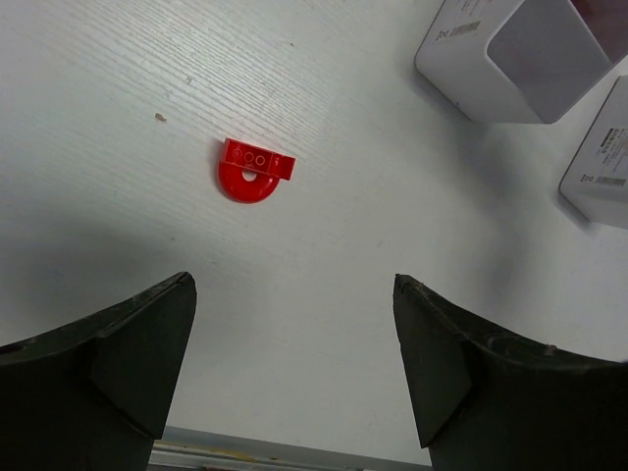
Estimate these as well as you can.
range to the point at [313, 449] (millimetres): 371
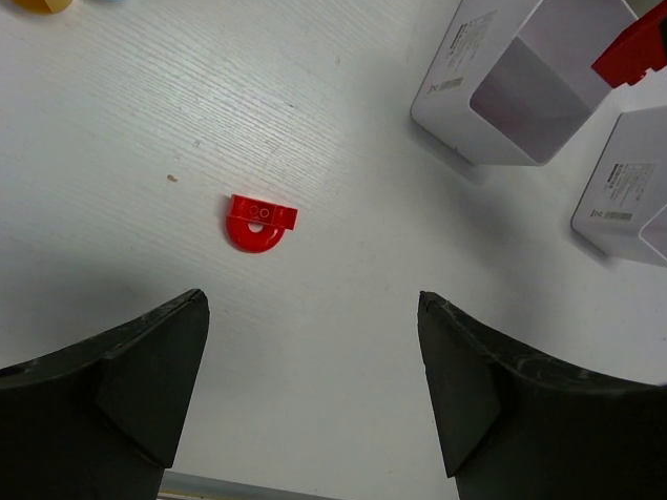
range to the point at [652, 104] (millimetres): 475
